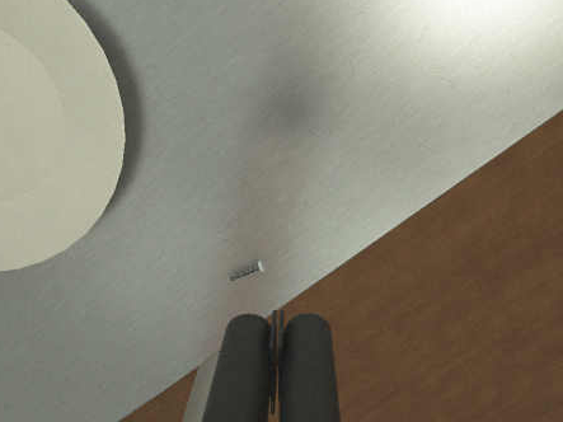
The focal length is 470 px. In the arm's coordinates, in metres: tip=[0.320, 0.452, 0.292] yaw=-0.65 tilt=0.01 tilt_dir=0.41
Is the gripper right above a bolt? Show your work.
Bolt: pixel (247, 272)
Where the gripper would land: (291, 153)
Gap right in the picture ~ -0.035 m
Gap up in the picture ~ -0.097 m
Picture right, in the arm's axes = (cos(yaw), sin(yaw)) = (cos(-0.65), sin(-0.65)) = (0.796, -0.605)
Picture up, in the arm's axes = (-sin(yaw), cos(yaw)) = (0.605, 0.796)
Move = gap right * picture right + gap up * picture up = -0.035 * (0.796, -0.605) + (-0.097) * (0.605, 0.796) = (-0.087, -0.056) m
Goal = tip + move = (0.320, 0.452) + (-0.087, -0.056) = (0.233, 0.396) m
Length of the move = sqrt((-0.087)**2 + (-0.056)**2) = 0.103 m
Lined up (within 0.02 m)? 0.103 >= 0.02, so no
